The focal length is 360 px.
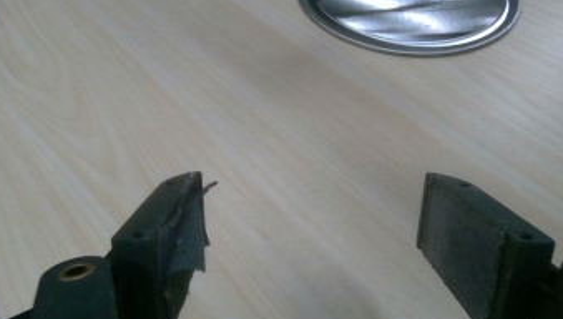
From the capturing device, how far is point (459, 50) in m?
0.211

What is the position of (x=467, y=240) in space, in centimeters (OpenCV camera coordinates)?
(4.1, 1.8, 7.9)

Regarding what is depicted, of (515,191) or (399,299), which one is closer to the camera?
(399,299)

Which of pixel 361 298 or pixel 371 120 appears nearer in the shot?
pixel 361 298

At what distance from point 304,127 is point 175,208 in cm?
11.3

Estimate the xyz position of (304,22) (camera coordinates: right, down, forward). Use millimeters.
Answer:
(15, -88, 234)

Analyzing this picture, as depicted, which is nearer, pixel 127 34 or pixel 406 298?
pixel 406 298

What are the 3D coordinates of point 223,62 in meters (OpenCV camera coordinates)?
(-0.034, -0.057, 0.212)

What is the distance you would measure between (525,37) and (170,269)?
248 mm

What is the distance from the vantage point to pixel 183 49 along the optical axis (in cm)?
22.0

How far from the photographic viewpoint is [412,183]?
162 mm

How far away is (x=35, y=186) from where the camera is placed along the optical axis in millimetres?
164

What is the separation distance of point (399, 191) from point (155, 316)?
0.395 feet

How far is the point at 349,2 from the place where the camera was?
0.776ft

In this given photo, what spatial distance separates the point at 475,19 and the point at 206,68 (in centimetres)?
16.8

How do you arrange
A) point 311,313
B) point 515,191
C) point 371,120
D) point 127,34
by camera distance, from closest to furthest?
point 311,313, point 515,191, point 371,120, point 127,34

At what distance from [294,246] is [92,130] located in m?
0.120

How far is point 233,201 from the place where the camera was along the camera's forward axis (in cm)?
15.8

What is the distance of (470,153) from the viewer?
0.561 feet

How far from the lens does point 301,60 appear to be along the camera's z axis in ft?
0.697

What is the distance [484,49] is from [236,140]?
15.8cm

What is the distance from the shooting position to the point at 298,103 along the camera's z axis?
19.1 cm

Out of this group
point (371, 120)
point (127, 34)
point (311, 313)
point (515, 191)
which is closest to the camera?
point (311, 313)
